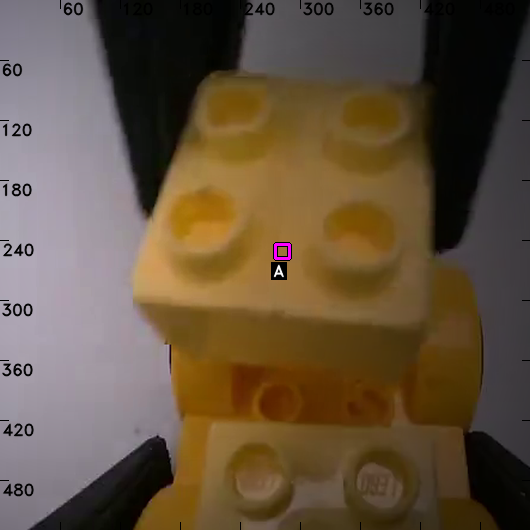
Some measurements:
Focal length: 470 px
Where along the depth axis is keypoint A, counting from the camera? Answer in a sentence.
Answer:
The distance between the lens and keypoint A is 0.051 m.
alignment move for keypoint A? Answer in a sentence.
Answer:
The sideways and vertical offset from the gripper's axis to keypoint A is 0.004 m left and 0.054 m up.
